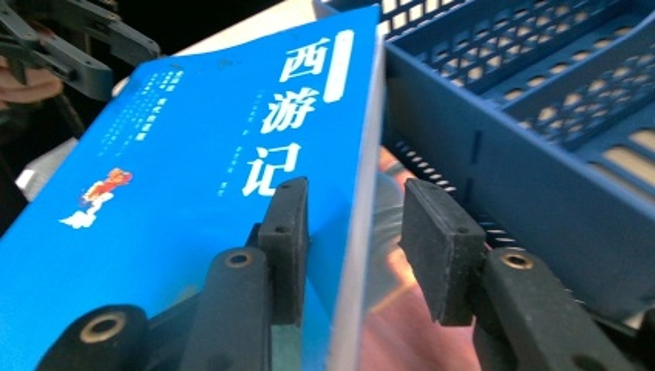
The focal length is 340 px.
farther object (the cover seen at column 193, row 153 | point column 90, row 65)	point column 90, row 65
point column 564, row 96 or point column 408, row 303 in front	point column 408, row 303
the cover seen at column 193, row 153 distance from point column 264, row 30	34.2 centimetres
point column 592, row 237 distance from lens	12.4 centimetres
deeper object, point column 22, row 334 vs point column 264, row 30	point column 264, row 30
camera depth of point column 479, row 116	14.5 centimetres
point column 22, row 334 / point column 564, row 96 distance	24.3 centimetres
